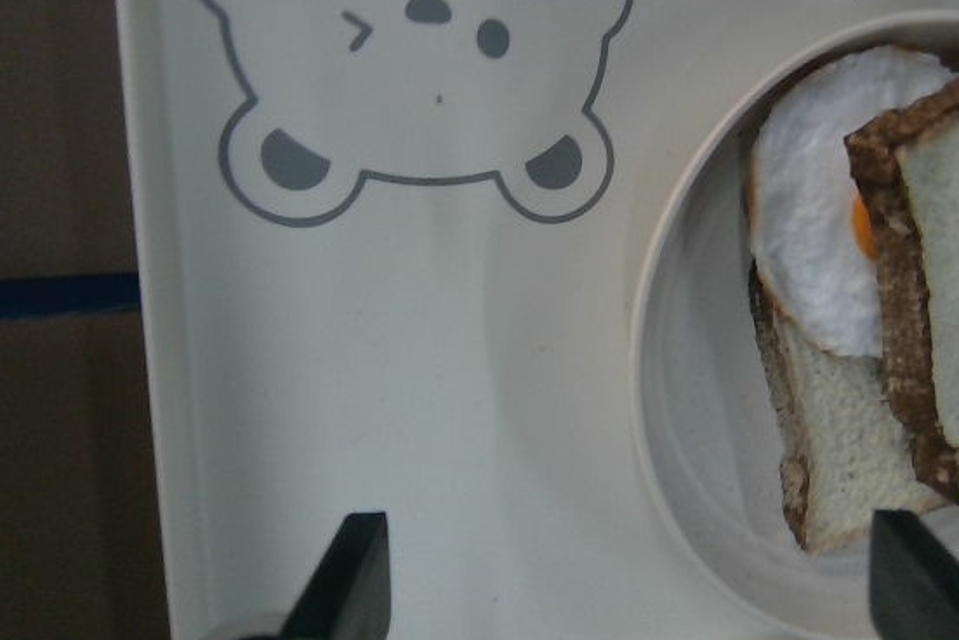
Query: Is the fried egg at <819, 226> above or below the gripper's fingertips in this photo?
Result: Above
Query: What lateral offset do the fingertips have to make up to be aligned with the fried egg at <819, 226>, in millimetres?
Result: Right by 59 millimetres
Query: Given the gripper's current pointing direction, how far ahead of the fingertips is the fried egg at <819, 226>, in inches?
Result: 2.8 inches
